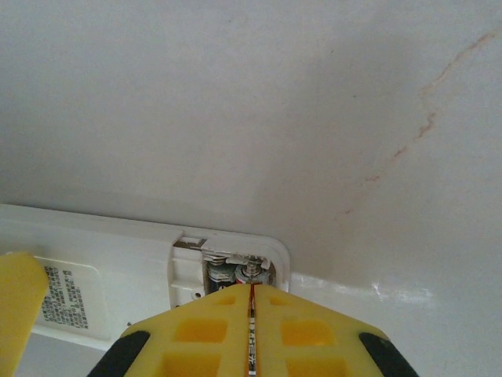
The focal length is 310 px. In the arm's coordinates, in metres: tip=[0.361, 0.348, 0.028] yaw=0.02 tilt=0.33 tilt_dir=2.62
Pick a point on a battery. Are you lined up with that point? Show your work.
Battery: pixel (222, 272)
Going straight down, the gripper lands at: (264, 275)
Error right in the picture ≈ -0.011 m
Error up in the picture ≈ 0.007 m
Picture right, in the arm's axes = (cos(yaw), sin(yaw)) = (cos(0.02), sin(0.02)) = (1.000, 0.020)
Picture up, in the arm's axes = (-sin(yaw), cos(yaw)) = (-0.020, 1.000)
Move = error right × picture right + error up × picture up = -0.011 × (1.000, 0.020) + 0.007 × (-0.020, 1.000) = (-0.011, 0.007) m
Target = tip + move = (0.361, 0.348) + (-0.011, 0.007) = (0.350, 0.355) m
Distance to move = √((-0.011)² + 0.007²) = 0.013 m
Lined up (within 0.02 m)? 0.013 < 0.02, so yes
